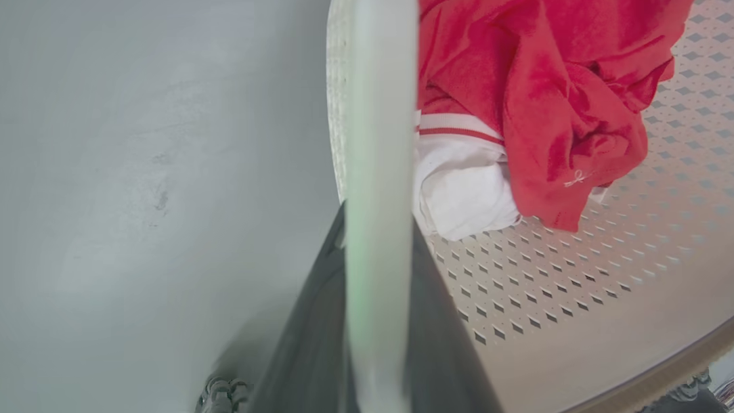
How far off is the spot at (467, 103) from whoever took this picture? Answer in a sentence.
Its depth is about 21.6 centimeters.
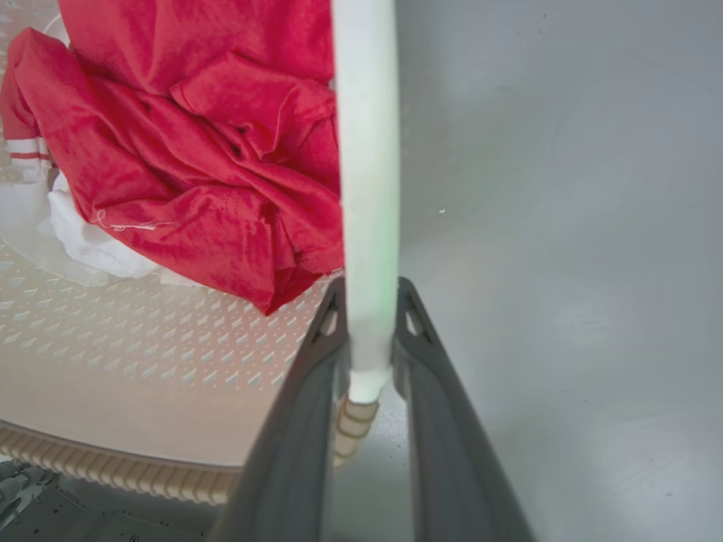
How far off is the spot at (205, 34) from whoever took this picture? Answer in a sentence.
Its depth is about 16.5 centimeters.
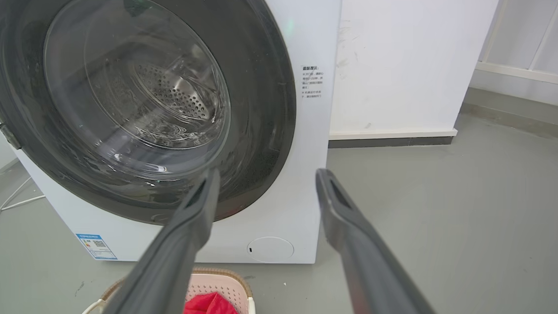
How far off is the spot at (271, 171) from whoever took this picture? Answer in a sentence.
Its depth is about 39.3 centimeters.
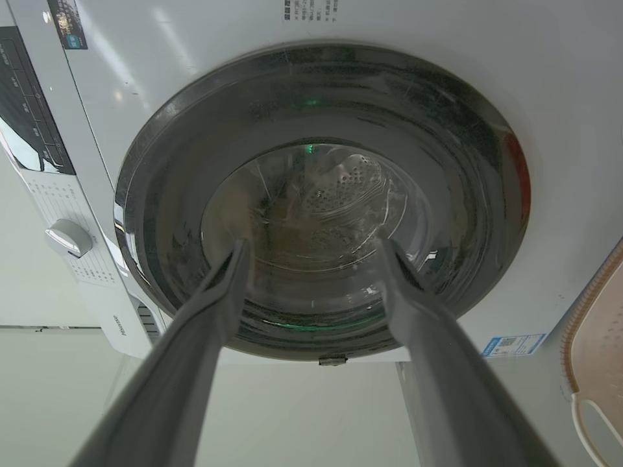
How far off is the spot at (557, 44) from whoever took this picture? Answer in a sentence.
Its depth is about 30.5 centimeters.
